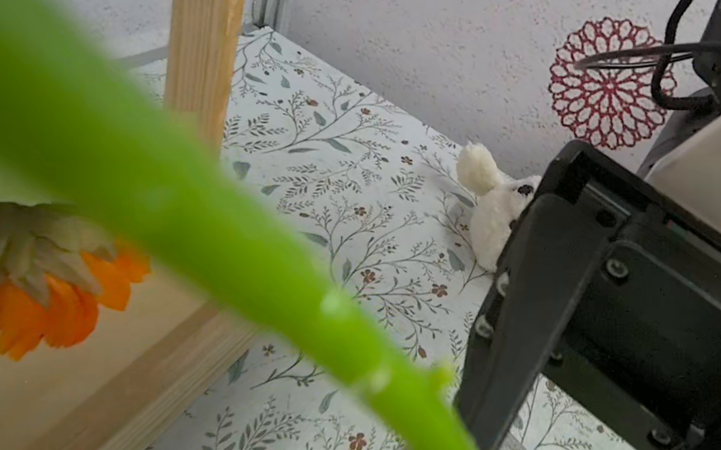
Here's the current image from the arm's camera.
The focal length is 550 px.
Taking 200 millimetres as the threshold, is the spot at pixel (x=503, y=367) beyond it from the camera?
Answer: no
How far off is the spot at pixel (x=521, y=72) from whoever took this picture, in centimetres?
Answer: 73.8 centimetres
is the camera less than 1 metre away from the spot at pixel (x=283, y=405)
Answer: yes
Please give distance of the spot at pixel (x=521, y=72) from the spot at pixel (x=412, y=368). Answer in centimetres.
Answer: 74.2 centimetres
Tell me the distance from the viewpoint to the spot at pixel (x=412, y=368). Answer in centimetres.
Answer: 6.4 centimetres
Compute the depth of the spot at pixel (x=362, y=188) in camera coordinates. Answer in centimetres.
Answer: 66.1 centimetres
